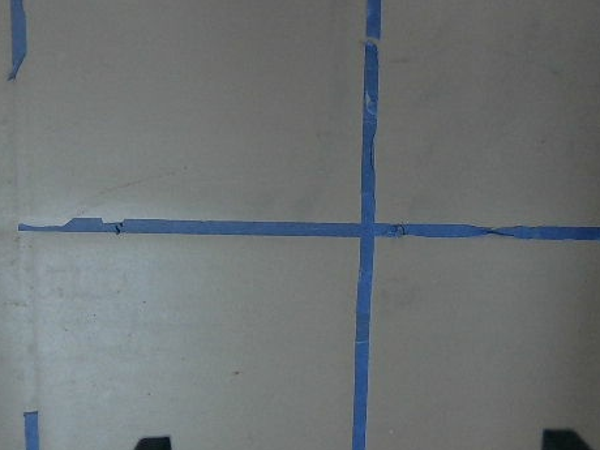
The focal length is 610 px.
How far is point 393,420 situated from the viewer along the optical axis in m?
0.460

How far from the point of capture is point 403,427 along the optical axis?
1.511 feet

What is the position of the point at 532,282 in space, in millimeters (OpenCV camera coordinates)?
(172, 42, 446)

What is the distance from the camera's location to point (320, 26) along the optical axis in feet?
1.376

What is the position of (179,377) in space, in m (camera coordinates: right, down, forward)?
(-0.090, 0.114, 0.453)

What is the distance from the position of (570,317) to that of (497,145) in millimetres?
141

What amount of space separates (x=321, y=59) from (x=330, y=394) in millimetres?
246

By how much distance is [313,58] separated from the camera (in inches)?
16.62

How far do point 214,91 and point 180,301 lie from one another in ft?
0.503

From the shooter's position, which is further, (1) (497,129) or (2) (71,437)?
(2) (71,437)

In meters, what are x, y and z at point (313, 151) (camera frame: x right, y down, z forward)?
(0.010, -0.052, 0.431)

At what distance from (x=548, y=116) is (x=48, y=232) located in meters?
0.366

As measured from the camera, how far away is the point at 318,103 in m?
0.427

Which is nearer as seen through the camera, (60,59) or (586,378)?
(60,59)

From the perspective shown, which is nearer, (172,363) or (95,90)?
(95,90)

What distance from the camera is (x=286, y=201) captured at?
43.6 cm

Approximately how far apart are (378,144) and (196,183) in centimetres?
13.3

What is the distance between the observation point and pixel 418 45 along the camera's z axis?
42.2 centimetres

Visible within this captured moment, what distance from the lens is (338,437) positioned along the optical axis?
46.1 cm

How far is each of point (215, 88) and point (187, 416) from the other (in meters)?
0.244

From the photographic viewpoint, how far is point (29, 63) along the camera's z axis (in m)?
0.421
